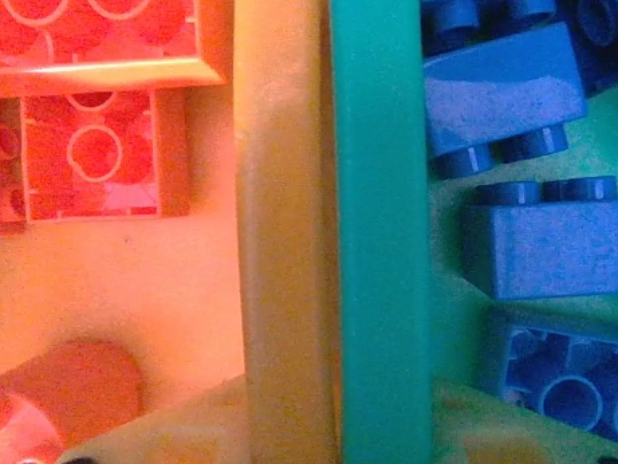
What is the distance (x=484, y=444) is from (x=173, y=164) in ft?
0.299

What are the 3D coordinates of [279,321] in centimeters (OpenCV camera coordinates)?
(-0.3, 0.9, 5.7)

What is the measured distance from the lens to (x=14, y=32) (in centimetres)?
10.5

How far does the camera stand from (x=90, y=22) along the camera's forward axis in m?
0.103

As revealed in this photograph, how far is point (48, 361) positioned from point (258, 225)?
8.9cm

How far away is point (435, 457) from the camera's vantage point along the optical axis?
63 millimetres

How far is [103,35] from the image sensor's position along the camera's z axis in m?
0.106

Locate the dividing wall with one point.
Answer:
(329, 150)

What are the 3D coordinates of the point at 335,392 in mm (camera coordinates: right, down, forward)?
(3, 18, 59)

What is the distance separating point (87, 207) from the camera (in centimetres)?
12.7

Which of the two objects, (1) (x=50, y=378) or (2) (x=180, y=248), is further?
(2) (x=180, y=248)

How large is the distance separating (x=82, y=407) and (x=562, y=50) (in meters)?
0.119

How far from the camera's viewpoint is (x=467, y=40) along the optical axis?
4.16 inches

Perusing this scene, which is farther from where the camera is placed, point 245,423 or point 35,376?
point 35,376

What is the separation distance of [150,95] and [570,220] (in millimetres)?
91

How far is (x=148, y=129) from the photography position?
124 mm

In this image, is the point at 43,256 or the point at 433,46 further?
the point at 43,256

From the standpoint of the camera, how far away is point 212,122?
13.4 cm
